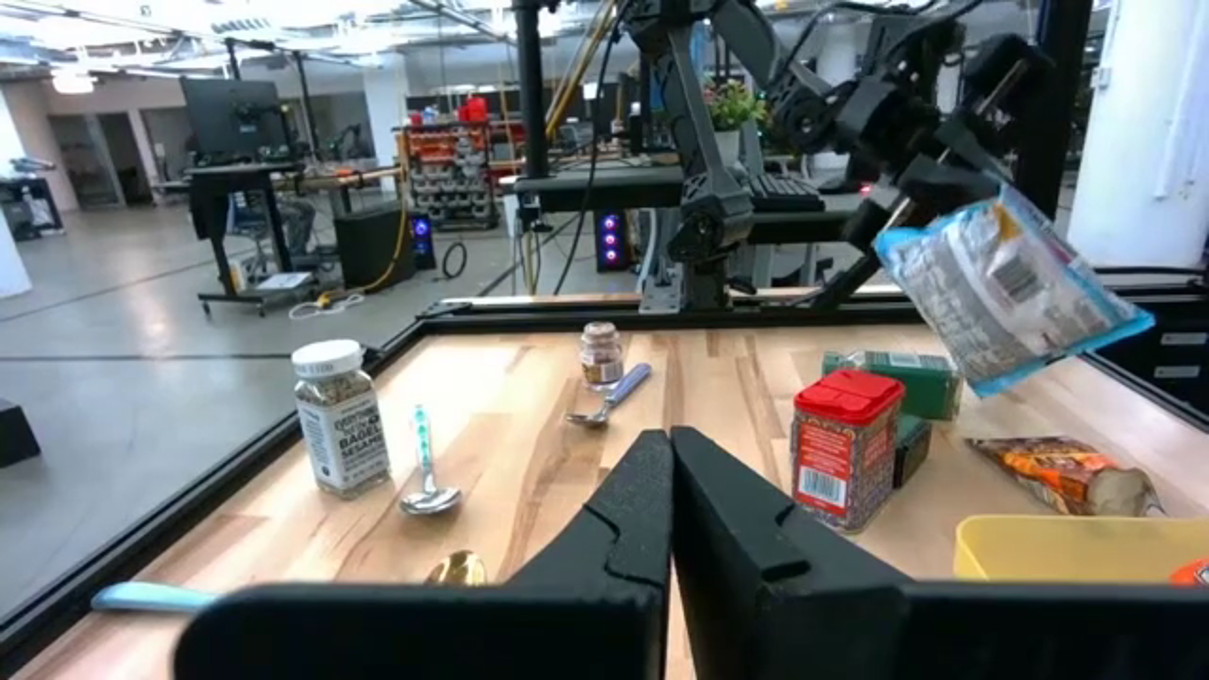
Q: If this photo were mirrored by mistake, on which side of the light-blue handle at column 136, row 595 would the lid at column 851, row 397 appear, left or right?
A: left
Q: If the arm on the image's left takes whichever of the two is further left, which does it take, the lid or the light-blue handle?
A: the light-blue handle
